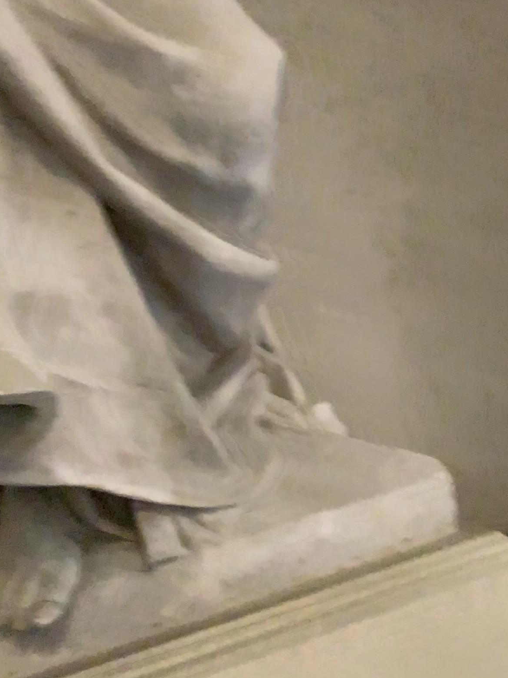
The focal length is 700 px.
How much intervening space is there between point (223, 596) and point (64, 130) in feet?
3.04

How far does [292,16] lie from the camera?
2422 mm

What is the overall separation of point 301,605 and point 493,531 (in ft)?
3.41

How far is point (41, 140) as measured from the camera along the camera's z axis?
1.08 metres

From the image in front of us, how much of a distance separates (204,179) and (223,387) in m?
0.59

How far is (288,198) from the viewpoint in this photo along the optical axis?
7.98ft

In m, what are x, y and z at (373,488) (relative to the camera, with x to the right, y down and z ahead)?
(0.26, 0.33, 1.53)

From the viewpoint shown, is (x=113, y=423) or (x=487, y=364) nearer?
(x=113, y=423)

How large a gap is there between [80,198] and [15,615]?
71 centimetres

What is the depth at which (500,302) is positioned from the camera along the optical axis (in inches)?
89.3

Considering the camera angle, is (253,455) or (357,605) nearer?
(357,605)

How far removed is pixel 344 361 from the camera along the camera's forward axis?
2437 mm

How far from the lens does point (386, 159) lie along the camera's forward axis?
2372 millimetres

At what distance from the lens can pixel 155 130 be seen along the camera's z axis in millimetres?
1235

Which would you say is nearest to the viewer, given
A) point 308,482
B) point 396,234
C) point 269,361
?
point 308,482

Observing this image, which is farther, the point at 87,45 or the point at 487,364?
the point at 487,364

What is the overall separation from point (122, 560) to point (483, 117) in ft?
5.70

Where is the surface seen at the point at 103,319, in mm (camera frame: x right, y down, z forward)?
(-254, -33, 1170)

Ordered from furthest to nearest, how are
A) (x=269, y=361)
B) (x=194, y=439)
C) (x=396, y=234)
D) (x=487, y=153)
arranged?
(x=396, y=234) > (x=487, y=153) > (x=269, y=361) > (x=194, y=439)

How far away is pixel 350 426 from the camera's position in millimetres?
2441

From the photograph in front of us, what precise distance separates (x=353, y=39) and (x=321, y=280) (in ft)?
2.66

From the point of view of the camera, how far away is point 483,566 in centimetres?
148

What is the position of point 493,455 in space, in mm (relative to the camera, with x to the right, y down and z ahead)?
(800, 390, 2328)
